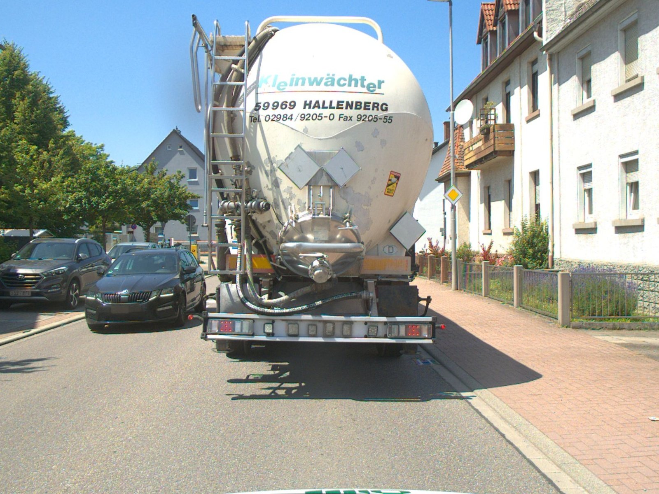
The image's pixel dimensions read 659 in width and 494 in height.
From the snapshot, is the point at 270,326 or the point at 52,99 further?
the point at 52,99

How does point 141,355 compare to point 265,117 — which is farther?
point 141,355

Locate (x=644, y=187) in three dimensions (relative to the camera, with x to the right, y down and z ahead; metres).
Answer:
(6.87, -1.24, 14.57)

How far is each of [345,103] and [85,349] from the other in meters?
5.99

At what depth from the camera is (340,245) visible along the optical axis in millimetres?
6240

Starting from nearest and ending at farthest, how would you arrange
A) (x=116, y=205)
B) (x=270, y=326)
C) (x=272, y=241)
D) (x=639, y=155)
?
(x=270, y=326)
(x=272, y=241)
(x=639, y=155)
(x=116, y=205)

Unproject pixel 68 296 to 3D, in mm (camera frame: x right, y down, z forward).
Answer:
(-6116, 1108, 15512)

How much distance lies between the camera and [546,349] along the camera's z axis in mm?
9331

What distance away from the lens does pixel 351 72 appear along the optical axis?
6661 mm

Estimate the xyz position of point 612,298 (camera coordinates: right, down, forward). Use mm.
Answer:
(5301, 920, 12513)

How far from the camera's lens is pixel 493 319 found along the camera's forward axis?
40.2 ft

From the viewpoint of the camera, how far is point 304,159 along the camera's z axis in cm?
648

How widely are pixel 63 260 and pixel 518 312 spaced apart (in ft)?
34.2

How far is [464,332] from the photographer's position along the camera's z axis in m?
11.1

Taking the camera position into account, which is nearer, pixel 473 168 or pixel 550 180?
pixel 550 180

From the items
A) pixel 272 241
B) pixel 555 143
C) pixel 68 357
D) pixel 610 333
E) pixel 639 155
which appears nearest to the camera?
pixel 272 241

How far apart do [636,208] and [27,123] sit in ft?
121

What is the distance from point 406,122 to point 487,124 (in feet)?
59.3

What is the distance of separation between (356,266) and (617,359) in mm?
3810

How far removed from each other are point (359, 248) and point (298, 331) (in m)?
1.00

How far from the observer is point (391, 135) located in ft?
21.9

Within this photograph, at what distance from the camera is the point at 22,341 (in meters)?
11.2

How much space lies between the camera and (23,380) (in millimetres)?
7804
